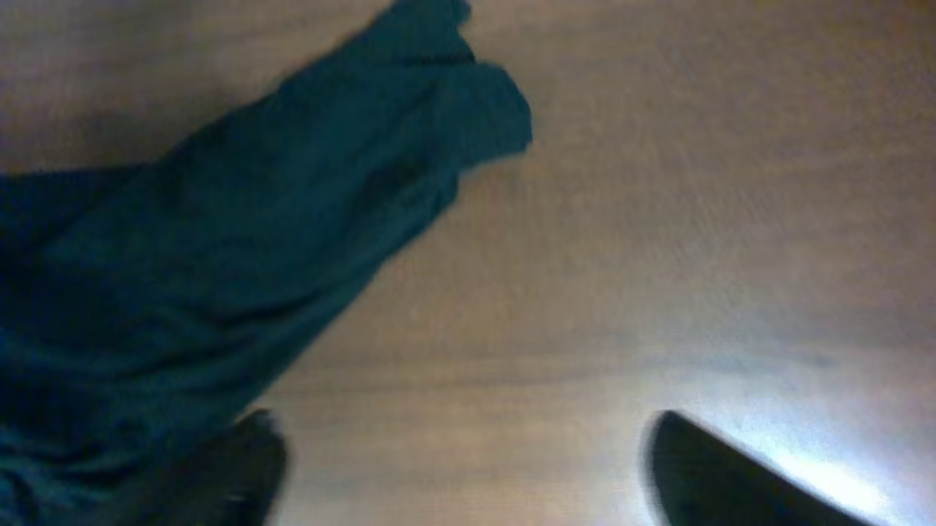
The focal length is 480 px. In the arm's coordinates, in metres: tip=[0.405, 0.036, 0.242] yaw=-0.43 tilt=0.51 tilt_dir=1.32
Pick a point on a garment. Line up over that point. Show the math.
Garment: at (193, 262)
Spot straight below the gripper: (500, 334)
Offset right in the picture ≈ -0.240 m
Offset up in the picture ≈ 0.053 m
Picture right, in the arm's axes = (cos(yaw), sin(yaw)) = (cos(-0.43), sin(-0.43)) = (0.909, -0.417)
Picture up, in the arm's axes = (-sin(yaw), cos(yaw)) = (0.417, 0.909)
Move = offset right × picture right + offset up × picture up = -0.240 × (0.909, -0.417) + 0.053 × (0.417, 0.909) = (-0.196, 0.148) m
Target = tip + move = (0.405, 0.036) + (-0.196, 0.148) = (0.209, 0.184) m
Distance to move = √((-0.196)² + 0.148²) = 0.246 m
Lined up before moving (within 0.02 m)? 0.246 ≥ 0.02, so no
